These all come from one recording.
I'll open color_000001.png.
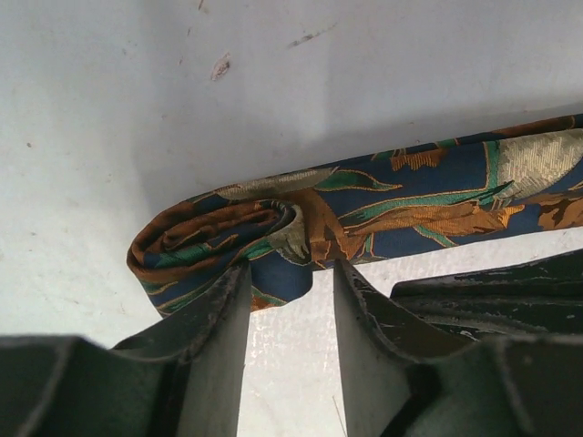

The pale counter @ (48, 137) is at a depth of 141 mm.
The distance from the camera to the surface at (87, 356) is 39 mm.
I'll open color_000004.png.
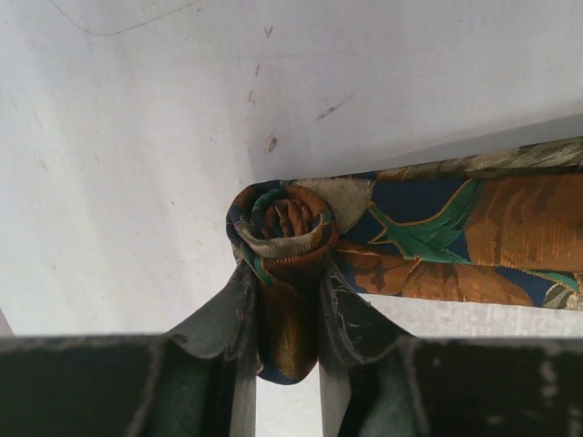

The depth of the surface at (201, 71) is 174 mm.
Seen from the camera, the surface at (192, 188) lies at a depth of 205 mm.
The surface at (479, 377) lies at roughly 32 mm from the camera.
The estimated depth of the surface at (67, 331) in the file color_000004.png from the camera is 348 mm.
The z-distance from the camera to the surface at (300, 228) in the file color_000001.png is 141 mm.
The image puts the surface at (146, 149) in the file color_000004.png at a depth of 210 mm.
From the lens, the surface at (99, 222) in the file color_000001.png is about 159 mm away.
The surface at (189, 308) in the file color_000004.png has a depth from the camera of 250 mm.
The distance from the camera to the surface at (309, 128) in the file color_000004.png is 161 mm.
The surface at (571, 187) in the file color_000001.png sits 160 mm from the camera.
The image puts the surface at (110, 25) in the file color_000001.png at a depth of 127 mm.
